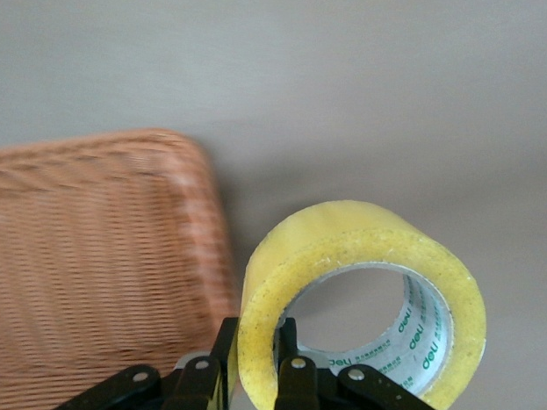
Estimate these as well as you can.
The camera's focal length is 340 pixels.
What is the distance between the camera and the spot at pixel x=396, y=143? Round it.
I'd estimate 33 cm.
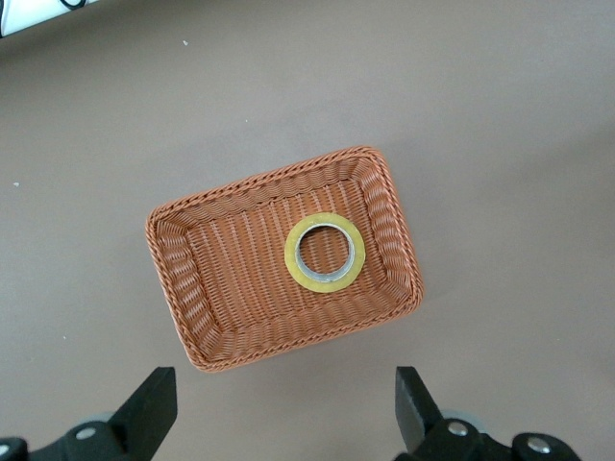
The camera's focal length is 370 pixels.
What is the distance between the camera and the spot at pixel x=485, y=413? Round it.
I'd estimate 58 cm.
